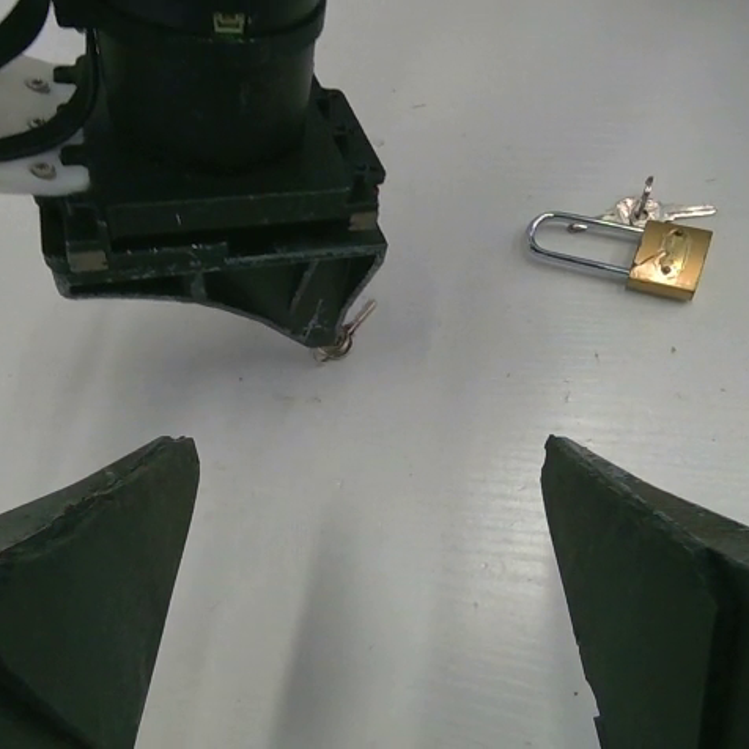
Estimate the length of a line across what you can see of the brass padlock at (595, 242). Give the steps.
Physical size ≈ 7.3 cm
Edge pixels: (530, 227), (701, 267)
Apparent size = √((701 - 530)² + (267 - 227)²) = 176 px
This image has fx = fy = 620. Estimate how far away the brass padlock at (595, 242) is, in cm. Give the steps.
Depth = focal length × physical size / apparent size = 620 × 7.3 / 176 = 25.7 cm
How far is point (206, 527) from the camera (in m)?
0.272
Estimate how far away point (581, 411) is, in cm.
24.7
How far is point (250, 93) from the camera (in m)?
0.150
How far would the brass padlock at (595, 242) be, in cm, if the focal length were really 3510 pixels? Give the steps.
Depth = focal length × physical size / apparent size = 3510 × 7.3 / 176 = 145.6 cm
